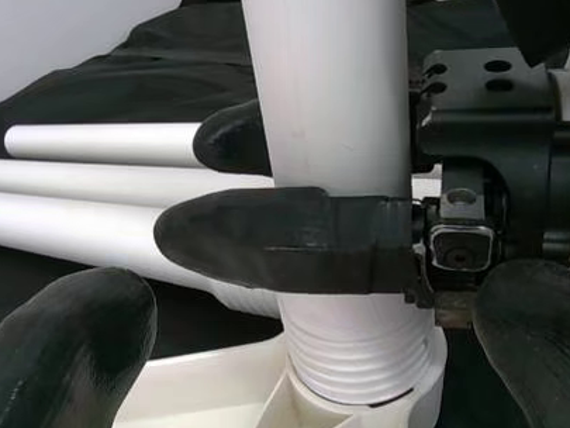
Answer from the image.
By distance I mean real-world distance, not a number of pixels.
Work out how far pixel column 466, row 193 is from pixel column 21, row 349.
about 95 millimeters
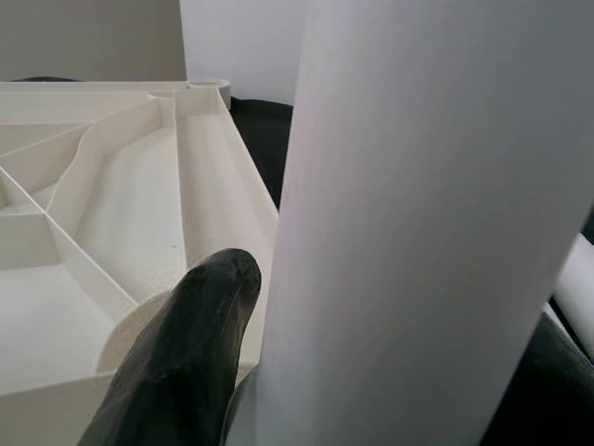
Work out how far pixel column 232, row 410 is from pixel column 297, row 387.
about 16 millimeters
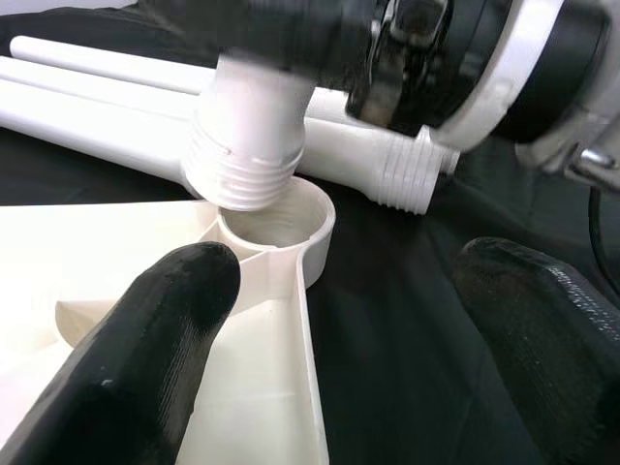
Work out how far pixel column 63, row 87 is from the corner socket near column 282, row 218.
about 196 millimeters
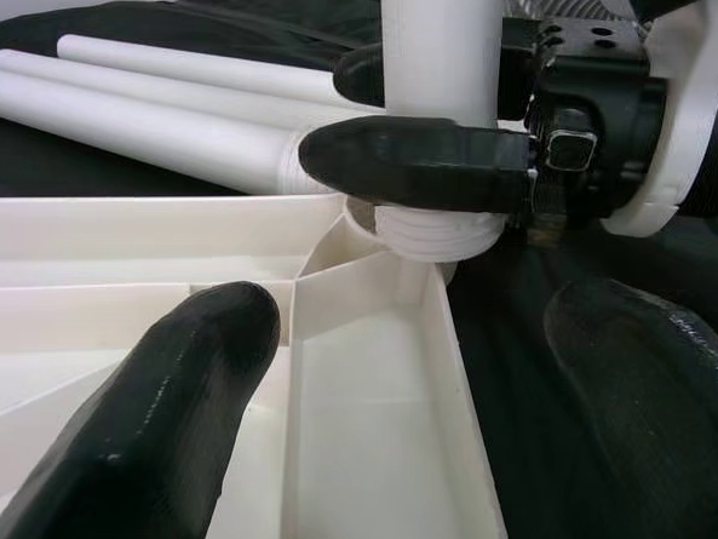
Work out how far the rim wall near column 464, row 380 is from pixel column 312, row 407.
about 57 millimeters
